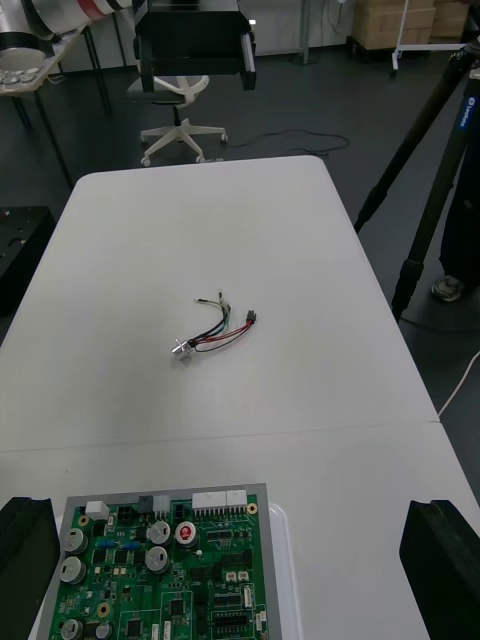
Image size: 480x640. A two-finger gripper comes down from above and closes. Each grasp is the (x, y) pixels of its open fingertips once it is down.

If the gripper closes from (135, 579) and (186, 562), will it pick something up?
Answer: Yes

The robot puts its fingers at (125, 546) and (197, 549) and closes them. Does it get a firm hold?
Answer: No

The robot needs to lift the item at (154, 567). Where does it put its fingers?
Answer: [[153, 588], [169, 513]]

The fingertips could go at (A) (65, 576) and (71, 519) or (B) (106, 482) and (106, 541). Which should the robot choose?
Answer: B

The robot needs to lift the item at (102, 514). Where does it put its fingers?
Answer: [[97, 531], [101, 494]]

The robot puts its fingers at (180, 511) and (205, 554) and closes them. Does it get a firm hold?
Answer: Yes

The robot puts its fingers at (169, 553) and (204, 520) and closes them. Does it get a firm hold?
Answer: No

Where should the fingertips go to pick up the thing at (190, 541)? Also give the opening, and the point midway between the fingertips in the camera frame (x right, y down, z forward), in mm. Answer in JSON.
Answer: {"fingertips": [[185, 556], [195, 518]], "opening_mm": 30, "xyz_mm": [-38, 190, 343]}

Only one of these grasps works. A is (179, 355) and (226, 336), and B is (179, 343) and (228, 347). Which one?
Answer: B

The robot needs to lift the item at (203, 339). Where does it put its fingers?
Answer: [[181, 341], [218, 353]]

